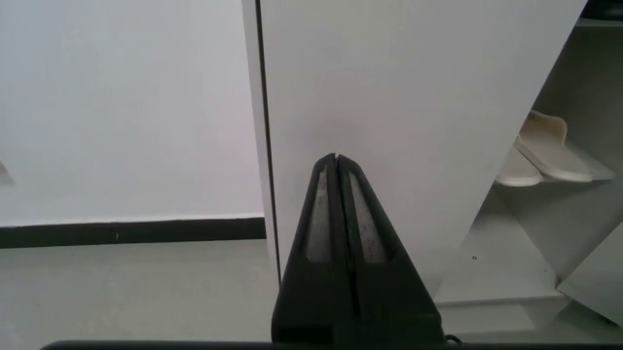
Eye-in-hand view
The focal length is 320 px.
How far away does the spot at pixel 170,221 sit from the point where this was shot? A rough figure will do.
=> The depth is 31 inches.
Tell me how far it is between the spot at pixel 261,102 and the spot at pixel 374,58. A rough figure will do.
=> roughly 4 inches
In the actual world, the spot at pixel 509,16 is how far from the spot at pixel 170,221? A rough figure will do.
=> Roughly 30 inches.
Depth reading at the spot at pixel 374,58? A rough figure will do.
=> About 11 inches from the camera.
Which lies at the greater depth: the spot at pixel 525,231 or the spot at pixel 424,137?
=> The spot at pixel 525,231 is the farther one.
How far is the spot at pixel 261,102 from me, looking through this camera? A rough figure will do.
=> The depth is 11 inches.
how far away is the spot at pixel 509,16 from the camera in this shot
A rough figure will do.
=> Depth: 10 inches.
